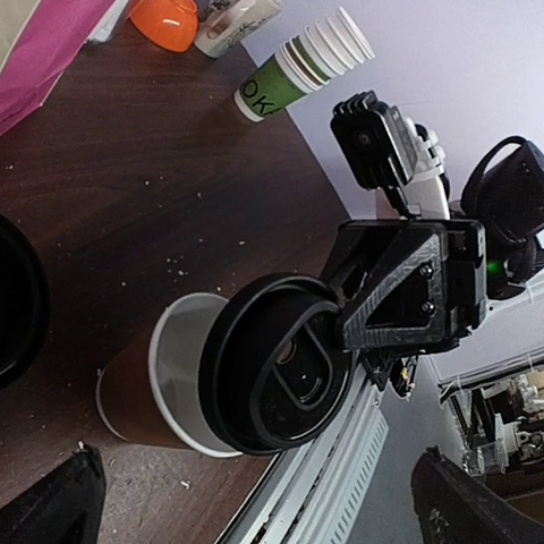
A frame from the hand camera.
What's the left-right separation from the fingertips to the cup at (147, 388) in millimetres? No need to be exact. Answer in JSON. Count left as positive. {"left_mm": 51}
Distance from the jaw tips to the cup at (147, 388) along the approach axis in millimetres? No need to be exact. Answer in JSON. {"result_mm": 66}
